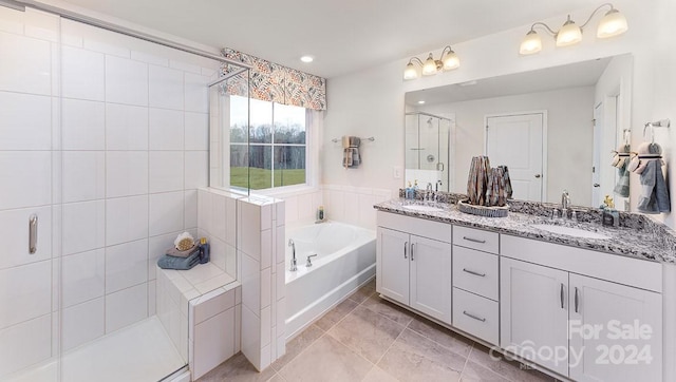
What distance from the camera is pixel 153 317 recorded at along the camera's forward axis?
6.92ft

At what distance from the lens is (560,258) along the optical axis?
4.83ft

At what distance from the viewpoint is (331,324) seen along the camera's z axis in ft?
6.87

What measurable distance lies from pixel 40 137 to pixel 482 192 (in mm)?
3051

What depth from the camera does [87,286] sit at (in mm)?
1830

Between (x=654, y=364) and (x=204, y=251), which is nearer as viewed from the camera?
(x=654, y=364)

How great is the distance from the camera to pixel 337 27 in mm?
2066

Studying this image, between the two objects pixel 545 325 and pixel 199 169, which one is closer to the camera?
pixel 545 325

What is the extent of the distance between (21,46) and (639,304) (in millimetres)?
3605

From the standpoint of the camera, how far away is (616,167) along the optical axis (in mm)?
1720

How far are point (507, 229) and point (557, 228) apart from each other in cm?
40

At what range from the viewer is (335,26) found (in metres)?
2.05

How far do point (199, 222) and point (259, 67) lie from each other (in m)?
1.67

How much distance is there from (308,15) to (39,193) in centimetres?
210

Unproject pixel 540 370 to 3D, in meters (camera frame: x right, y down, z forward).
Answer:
(1.22, 1.09, 1.59)

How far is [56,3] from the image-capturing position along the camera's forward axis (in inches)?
66.3

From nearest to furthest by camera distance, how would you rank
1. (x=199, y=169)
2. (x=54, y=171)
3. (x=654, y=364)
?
(x=654, y=364) → (x=54, y=171) → (x=199, y=169)

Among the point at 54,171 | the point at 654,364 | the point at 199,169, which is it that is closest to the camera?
the point at 654,364

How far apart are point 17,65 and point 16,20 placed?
0.88 feet

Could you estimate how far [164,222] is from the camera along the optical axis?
217 centimetres

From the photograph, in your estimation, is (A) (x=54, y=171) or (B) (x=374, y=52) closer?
(A) (x=54, y=171)

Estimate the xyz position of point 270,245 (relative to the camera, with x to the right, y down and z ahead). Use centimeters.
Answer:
(-43, 35, 167)

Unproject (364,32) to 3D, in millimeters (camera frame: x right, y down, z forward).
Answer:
(219, -1291, 2137)
